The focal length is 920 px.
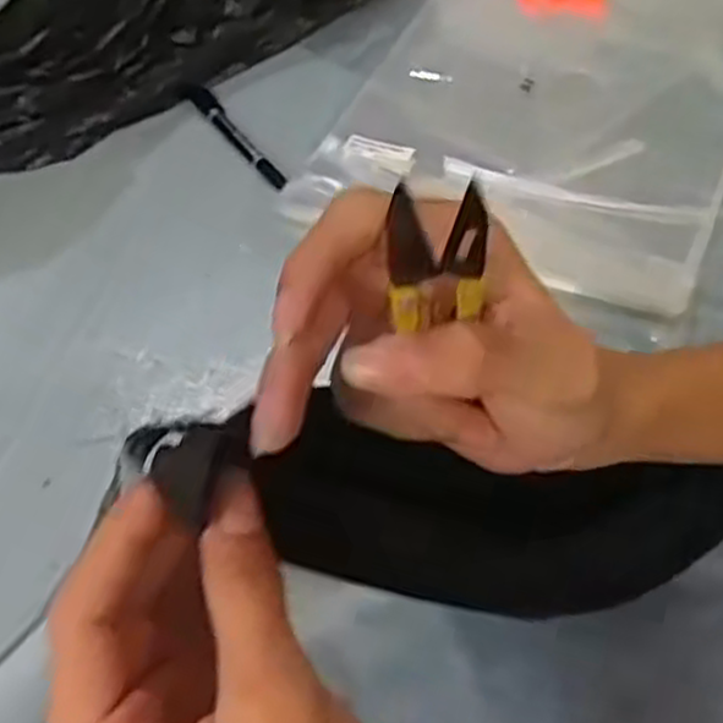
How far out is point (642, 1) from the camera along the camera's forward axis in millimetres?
687

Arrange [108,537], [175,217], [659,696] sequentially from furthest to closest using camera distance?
[175,217] → [659,696] → [108,537]

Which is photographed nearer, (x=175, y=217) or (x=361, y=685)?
(x=361, y=685)

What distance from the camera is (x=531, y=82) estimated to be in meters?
0.638

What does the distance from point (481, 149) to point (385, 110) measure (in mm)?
79

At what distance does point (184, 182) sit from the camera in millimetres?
615

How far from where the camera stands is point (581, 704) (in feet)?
1.295

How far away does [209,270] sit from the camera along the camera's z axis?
57.6cm

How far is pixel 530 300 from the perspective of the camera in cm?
26.3

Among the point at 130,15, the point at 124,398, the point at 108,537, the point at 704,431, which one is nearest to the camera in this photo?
the point at 108,537

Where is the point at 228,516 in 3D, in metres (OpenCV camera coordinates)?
(-0.034, 0.040, 0.243)

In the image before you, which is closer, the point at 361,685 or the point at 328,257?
the point at 328,257

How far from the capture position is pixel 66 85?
2.046 feet

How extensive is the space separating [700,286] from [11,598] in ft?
1.290

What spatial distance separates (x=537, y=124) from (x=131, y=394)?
1.050ft

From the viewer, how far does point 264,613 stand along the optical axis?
23.0cm

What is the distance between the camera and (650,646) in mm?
402

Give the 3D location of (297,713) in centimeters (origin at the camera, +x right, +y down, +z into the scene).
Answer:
(-1.4, 8.1, 21.8)

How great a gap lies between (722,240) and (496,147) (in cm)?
16.4

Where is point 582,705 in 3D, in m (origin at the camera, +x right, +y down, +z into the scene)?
(0.096, 0.149, 0.395)

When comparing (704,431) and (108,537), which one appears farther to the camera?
(704,431)

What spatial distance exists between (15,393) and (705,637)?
0.383 m

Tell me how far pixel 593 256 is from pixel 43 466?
32.5cm
